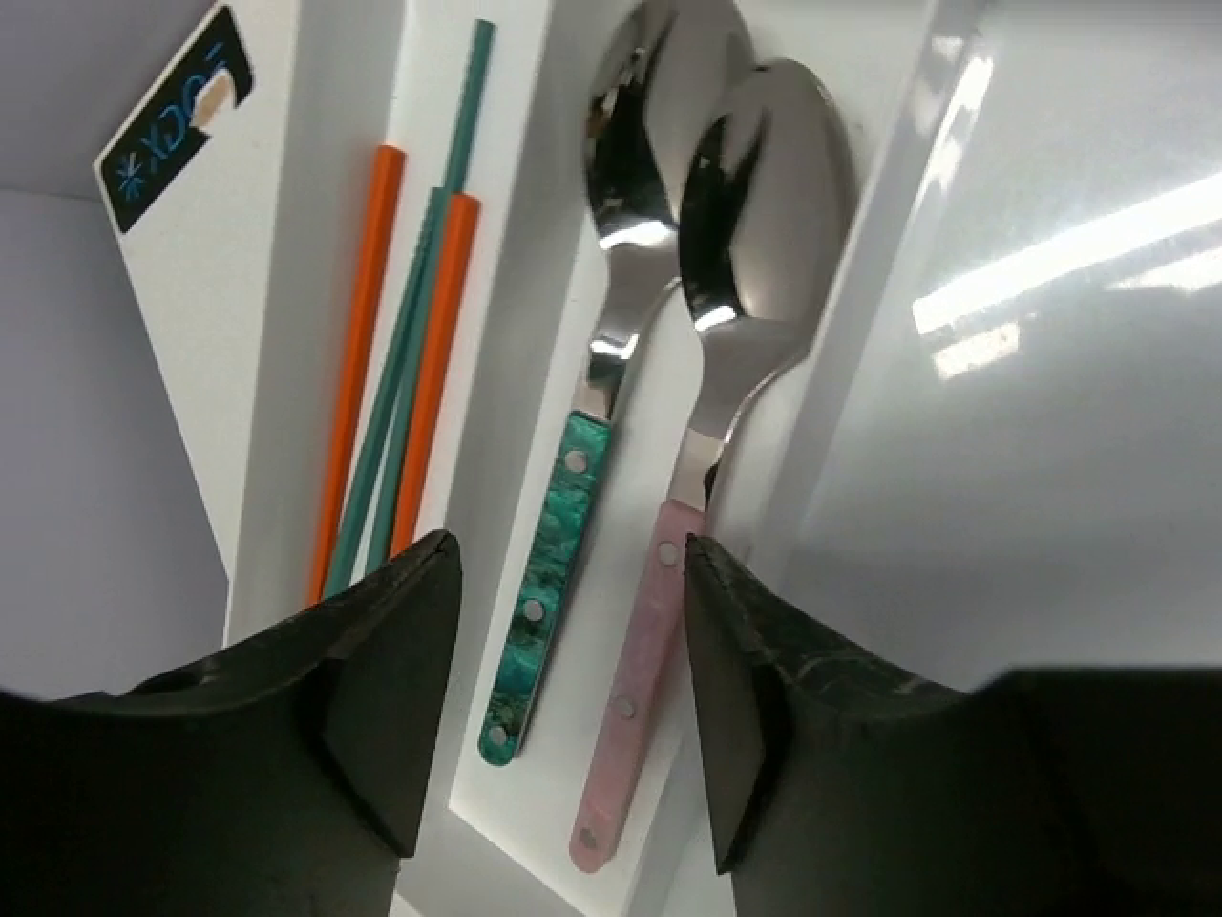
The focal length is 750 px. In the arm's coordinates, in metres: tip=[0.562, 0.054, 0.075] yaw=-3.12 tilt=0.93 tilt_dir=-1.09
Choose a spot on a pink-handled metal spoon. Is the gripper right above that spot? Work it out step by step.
Pink-handled metal spoon: at (766, 214)
Spot straight below the gripper: (664, 521)
Error right in the image: about 0.031 m
Error up in the image: about 0.066 m
Image right, in the arm's axes = (cos(yaw), sin(yaw)) = (cos(-3.12), sin(-3.12)) = (-1.000, -0.022)
Image up, in the arm's axes = (-sin(yaw), cos(yaw)) = (0.022, -1.000)
Move = error right * image right + error up * image up = 0.031 * (-1.000, -0.022) + 0.066 * (0.022, -1.000) = (-0.030, -0.067) m
New position = tip + move = (0.562, 0.054) + (-0.030, -0.067) = (0.532, -0.013) m
Length of the move = sqrt((-0.030)^2 + (-0.067)^2) = 0.073 m
Lined up (within 0.02 m)? 0.073 >= 0.02, so no
